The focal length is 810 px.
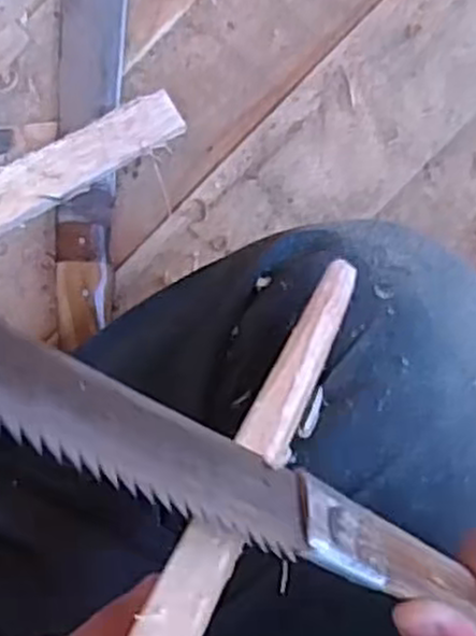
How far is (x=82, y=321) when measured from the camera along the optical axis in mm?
485

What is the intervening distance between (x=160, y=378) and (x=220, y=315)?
0.037 metres

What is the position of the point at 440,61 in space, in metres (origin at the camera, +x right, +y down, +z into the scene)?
(0.123, -0.158, 0.549)

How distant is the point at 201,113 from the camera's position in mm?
535

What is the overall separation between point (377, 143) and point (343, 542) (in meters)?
0.367

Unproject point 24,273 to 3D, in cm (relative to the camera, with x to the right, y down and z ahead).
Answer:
(-13.9, -2.8, 51.7)

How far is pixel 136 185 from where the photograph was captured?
526mm

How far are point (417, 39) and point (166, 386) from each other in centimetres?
32.3

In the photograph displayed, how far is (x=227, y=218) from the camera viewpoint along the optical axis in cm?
52.5

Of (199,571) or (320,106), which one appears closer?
(199,571)

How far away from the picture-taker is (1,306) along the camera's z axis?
1.670 ft

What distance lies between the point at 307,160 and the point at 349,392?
0.803 feet

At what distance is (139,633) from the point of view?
17.7cm

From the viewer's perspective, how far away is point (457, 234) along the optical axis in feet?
1.775

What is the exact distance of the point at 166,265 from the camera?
1.704 feet

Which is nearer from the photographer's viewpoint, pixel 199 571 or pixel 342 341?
pixel 199 571

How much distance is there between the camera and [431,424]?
1.056ft

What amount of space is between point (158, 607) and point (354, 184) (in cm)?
39.1

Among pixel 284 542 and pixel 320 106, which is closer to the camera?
pixel 284 542

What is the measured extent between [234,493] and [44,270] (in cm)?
34.4

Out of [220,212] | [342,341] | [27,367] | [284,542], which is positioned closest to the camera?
[27,367]

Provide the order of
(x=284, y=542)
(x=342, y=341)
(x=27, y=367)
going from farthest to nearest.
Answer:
(x=342, y=341) > (x=284, y=542) > (x=27, y=367)

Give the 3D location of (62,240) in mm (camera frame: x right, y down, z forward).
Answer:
(-109, -47, 497)
